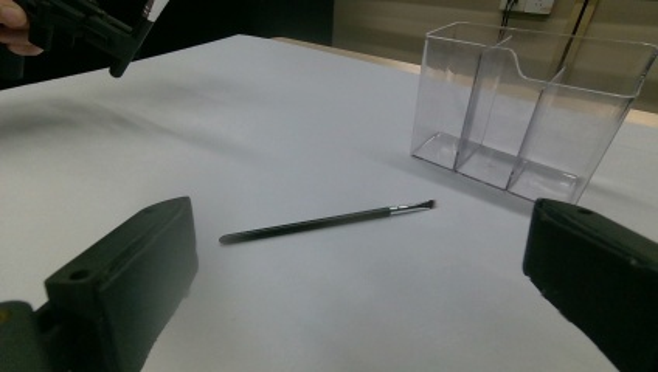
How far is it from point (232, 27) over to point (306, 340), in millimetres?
approx. 1079mm
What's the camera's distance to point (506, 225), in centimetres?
approx. 22.4cm
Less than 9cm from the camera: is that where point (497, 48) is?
no
